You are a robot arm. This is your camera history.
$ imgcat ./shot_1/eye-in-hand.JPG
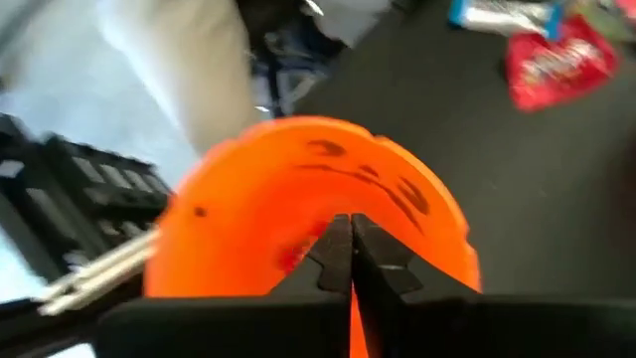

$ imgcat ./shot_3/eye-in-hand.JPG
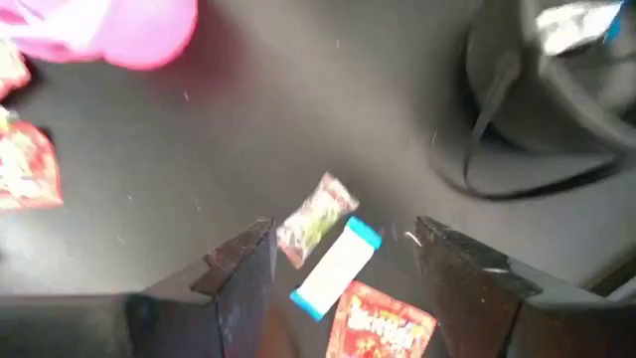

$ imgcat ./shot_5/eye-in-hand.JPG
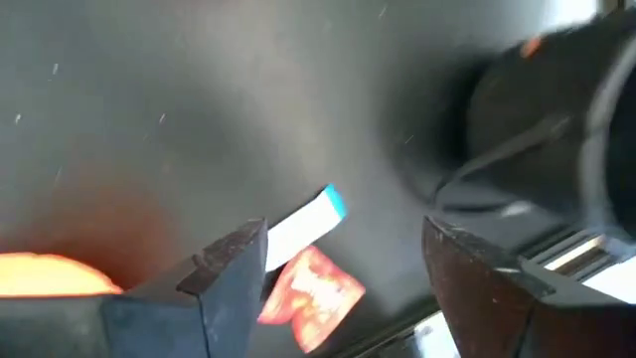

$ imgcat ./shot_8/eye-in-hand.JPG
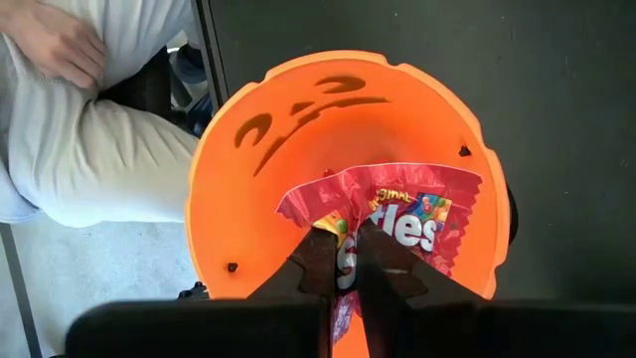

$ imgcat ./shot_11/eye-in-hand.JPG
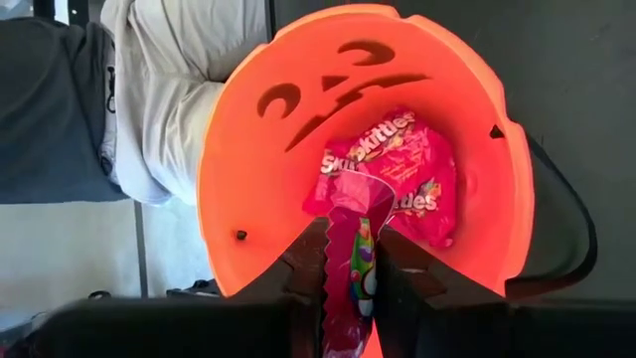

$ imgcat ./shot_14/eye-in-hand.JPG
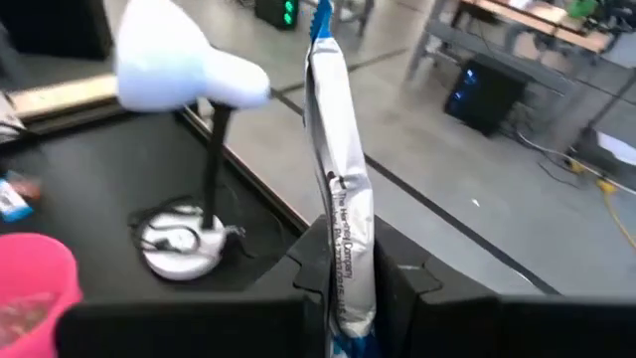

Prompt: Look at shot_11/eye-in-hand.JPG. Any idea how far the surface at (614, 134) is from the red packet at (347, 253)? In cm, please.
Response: 21.4 centimetres

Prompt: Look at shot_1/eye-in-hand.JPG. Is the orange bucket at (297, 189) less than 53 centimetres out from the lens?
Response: Yep

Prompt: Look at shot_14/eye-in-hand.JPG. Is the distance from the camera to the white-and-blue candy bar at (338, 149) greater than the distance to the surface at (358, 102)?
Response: Nope

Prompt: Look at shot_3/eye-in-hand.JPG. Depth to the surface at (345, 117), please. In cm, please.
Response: 28.2 centimetres

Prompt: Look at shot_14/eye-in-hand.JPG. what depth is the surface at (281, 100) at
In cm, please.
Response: 242.8 centimetres

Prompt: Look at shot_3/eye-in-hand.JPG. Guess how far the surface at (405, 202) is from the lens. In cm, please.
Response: 27.6 centimetres

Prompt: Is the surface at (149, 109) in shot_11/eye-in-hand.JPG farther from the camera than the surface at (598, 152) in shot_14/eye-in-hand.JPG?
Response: Nope

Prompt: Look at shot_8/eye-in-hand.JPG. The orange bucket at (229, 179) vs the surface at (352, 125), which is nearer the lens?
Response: The orange bucket at (229, 179)

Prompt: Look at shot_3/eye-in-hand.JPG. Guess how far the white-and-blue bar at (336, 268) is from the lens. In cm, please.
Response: 27.9 centimetres

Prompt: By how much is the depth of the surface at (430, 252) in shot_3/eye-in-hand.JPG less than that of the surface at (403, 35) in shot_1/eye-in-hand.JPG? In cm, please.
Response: 22.8 centimetres

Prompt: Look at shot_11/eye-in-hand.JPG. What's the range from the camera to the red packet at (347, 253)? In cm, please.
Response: 8.5 centimetres

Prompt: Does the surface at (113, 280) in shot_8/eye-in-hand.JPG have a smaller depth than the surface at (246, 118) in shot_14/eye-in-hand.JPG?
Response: Yep

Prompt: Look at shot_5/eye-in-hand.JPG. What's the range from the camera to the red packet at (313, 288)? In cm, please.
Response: 29.7 centimetres

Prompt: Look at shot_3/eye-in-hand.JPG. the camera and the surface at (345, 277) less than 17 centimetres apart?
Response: Nope

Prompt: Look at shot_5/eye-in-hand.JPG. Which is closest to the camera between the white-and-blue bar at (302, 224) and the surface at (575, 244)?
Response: The white-and-blue bar at (302, 224)

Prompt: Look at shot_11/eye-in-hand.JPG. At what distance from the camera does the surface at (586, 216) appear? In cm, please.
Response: 20.5 centimetres

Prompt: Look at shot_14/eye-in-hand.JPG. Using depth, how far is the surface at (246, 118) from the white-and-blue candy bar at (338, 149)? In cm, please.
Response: 219.3 centimetres

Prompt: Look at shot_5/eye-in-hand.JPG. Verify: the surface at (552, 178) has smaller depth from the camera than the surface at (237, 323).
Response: Nope

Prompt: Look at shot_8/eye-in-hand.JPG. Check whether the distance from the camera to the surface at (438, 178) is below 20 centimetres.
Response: Yep

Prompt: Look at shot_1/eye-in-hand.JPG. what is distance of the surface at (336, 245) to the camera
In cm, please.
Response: 8.1 centimetres

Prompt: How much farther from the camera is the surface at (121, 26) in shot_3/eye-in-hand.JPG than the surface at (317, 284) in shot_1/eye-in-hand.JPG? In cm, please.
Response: 16.0 centimetres

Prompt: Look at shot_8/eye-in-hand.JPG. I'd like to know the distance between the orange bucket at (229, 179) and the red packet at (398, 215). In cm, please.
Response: 13.8 centimetres

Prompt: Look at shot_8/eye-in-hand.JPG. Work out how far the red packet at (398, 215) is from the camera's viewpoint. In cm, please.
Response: 11.0 centimetres

